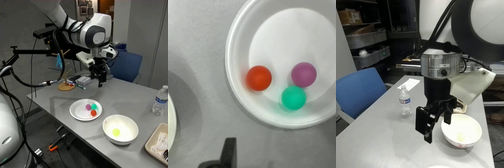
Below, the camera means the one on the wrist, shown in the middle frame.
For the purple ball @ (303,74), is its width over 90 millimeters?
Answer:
No.
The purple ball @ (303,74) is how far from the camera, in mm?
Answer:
350 millimeters.
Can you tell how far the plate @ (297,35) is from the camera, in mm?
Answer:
369 millimeters.
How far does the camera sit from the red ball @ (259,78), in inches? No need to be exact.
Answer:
14 inches.
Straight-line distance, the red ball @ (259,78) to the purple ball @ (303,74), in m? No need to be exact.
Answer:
0.07 meters.
